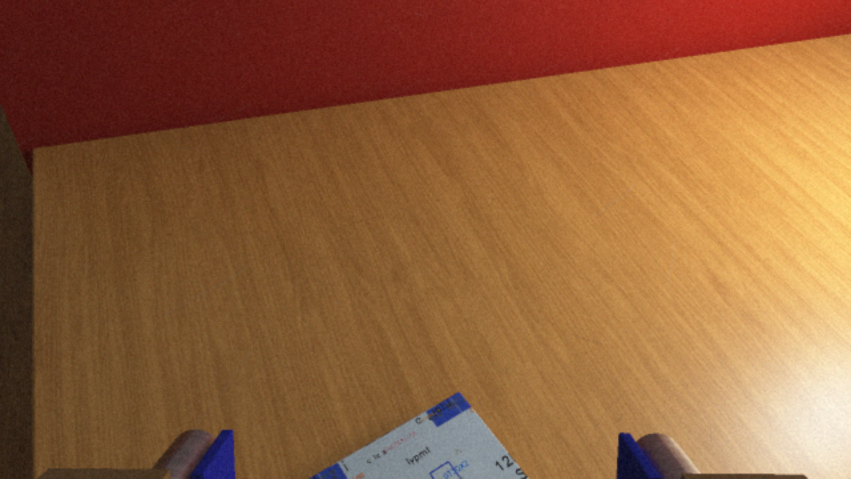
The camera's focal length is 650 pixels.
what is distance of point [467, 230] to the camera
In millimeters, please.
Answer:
Point [467, 230] sits about 578 mm away.
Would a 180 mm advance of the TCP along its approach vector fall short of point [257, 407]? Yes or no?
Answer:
yes
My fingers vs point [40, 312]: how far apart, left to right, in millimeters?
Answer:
Roughly 281 mm left for point [40, 312].
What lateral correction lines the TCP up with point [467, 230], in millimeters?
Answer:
Should be 36 mm right.
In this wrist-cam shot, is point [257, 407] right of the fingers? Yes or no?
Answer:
no
